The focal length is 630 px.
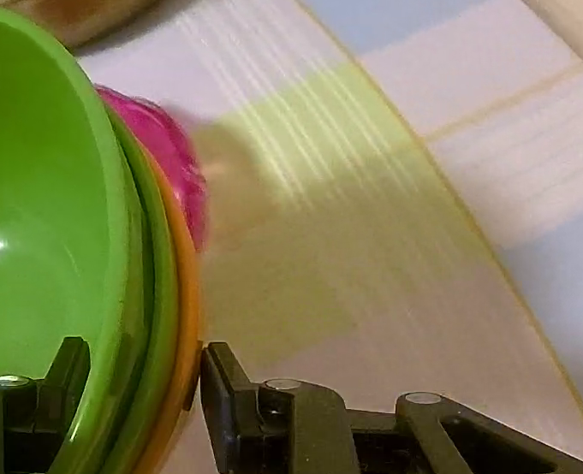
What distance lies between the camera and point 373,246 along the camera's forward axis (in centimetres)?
32.2

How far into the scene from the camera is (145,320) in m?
0.10

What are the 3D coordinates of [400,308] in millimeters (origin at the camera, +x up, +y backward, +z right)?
(-34, -305, 53)

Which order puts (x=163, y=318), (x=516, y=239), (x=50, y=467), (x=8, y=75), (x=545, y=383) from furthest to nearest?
(x=516, y=239) → (x=545, y=383) → (x=8, y=75) → (x=163, y=318) → (x=50, y=467)

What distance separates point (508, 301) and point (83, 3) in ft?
1.01

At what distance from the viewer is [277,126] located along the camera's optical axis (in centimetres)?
36.4

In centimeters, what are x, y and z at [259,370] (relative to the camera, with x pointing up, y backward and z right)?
(-6.4, -30.5, -1.4)

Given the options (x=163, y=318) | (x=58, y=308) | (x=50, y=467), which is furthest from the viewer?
(x=58, y=308)

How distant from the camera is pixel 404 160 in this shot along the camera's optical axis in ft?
1.11

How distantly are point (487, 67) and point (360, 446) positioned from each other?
12.17 inches

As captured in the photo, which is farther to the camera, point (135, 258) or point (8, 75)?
point (8, 75)

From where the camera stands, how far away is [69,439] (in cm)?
8.8

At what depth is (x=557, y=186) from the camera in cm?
31.4

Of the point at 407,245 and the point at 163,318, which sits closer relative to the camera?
the point at 163,318

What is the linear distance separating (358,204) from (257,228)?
5.5 centimetres

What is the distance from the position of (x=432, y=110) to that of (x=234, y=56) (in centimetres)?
13.1

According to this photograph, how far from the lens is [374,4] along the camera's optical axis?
0.39 meters

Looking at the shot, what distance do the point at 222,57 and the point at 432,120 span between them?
0.463 feet

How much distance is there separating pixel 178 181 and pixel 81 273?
0.14 m

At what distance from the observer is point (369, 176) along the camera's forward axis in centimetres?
33.9

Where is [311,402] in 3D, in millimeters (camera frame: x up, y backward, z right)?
(-25, -94, 4)

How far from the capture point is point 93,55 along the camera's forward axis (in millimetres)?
419

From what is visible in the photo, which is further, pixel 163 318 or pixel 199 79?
pixel 199 79
